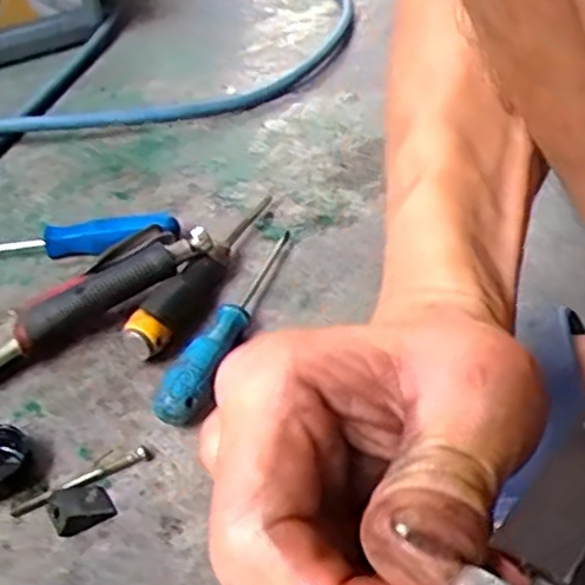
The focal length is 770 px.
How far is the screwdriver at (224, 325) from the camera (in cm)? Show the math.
Edge pixels: (288, 230), (175, 427)
Real size parallel to the image plane ≈ 15.2 cm
Size in the image = √((288 - 175)² + (427 - 230)²) = 227 px
Distance from the camera = focal length × real size / size in the image = 770 × 15.2 / 227 = 51.6 cm
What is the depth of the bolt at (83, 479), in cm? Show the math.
Edge pixels: (10, 509), (149, 449)
Real size parallel to the image plane ≈ 8.3 cm
Size in the image = √((149 - 10)² + (509 - 449)²) = 151 px
Distance from the camera = focal length × real size / size in the image = 770 × 8.3 / 151 = 42.3 cm
